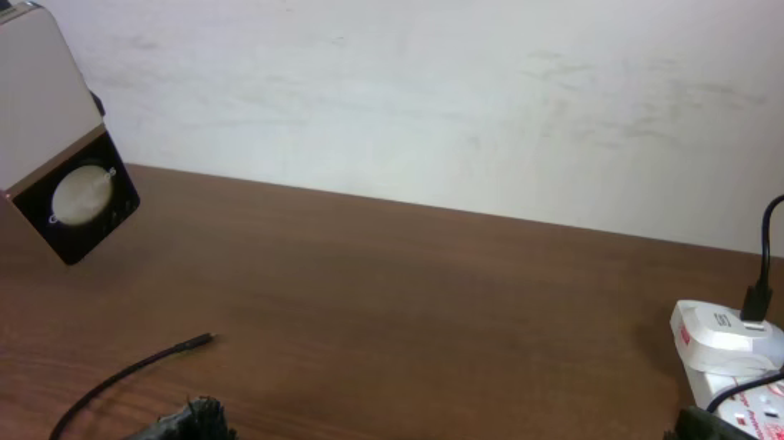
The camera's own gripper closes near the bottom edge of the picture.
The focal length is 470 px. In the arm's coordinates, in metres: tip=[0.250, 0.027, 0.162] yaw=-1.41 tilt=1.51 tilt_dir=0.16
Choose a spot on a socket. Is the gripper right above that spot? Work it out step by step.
Socket: pixel (767, 415)
Going straight down, the gripper lands: below the picture
Offset right in the picture ≈ 0.217 m
Offset up in the picture ≈ 0.155 m
Picture right, in the arm's axes = (cos(yaw), sin(yaw)) = (cos(-1.41), sin(-1.41)) = (0.160, -0.987)
Picture up, in the arm's axes = (-sin(yaw), cos(yaw)) = (0.987, 0.160)
Move = offset right * picture right + offset up * picture up = 0.217 * (0.160, -0.987) + 0.155 * (0.987, 0.160) = (0.188, -0.189) m
Goal = tip + move = (0.250, 0.027) + (0.188, -0.189) = (0.438, -0.162) m
Distance to move = sqrt(0.188^2 + (-0.189)^2) = 0.267 m
Lined up (within 0.02 m)? 0.267 >= 0.02, so no
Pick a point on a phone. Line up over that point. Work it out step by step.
Phone: pixel (79, 200)
Going straight down, the gripper lands: below the picture
Offset right in the picture ≈ -0.245 m
Offset up in the picture ≈ 0.213 m
Picture right, in the arm's axes = (cos(yaw), sin(yaw)) = (cos(-1.41), sin(-1.41)) = (0.160, -0.987)
Picture up, in the arm's axes = (-sin(yaw), cos(yaw)) = (0.987, 0.160)
Move = offset right * picture right + offset up * picture up = -0.245 * (0.160, -0.987) + 0.213 * (0.987, 0.160) = (0.171, 0.276) m
Goal = tip + move = (0.250, 0.027) + (0.171, 0.276) = (0.421, 0.303) m
Distance to move = sqrt(0.171^2 + 0.276^2) = 0.325 m
Already lined up (within 0.02 m)? 0.325 >= 0.02, so no
